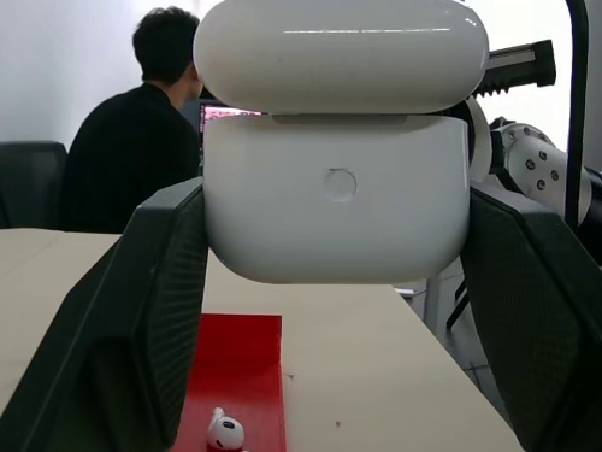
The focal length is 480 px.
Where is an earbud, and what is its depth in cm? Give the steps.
Pixel: (224, 433)
Edge pixels: (209, 427), (243, 431)
Size in pixels = √((243 − 209)² + (431 − 427)²) = 34 px
Physical size ≈ 1.9 cm
Depth = focal length × physical size ÷ size in pixels = 480 × 1.9 ÷ 34 = 26.8 cm
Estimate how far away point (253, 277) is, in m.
0.090
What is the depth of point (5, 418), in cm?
5.3
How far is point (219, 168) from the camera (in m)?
0.089
